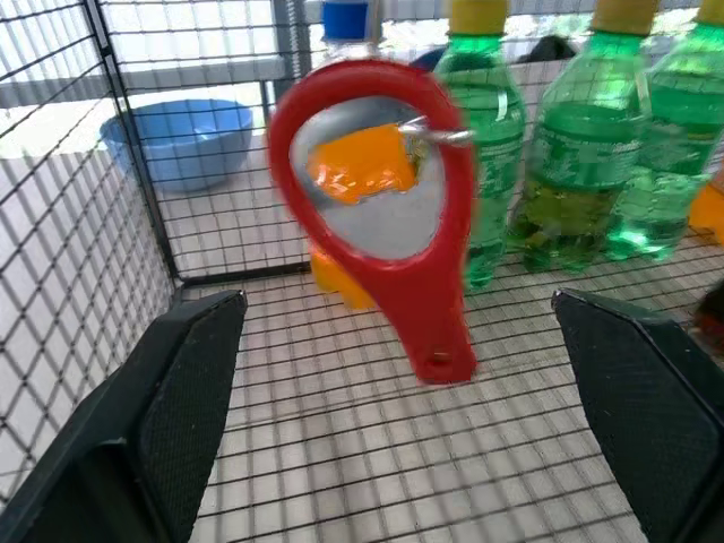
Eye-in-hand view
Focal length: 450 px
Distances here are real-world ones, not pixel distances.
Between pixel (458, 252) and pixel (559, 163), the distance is 18 cm.
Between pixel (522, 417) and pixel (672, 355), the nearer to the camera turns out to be pixel (672, 355).
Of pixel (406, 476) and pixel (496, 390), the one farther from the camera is pixel (496, 390).
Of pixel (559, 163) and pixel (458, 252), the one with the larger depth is pixel (559, 163).
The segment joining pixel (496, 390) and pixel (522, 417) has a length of 2 cm.
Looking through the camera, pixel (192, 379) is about 7 cm away.
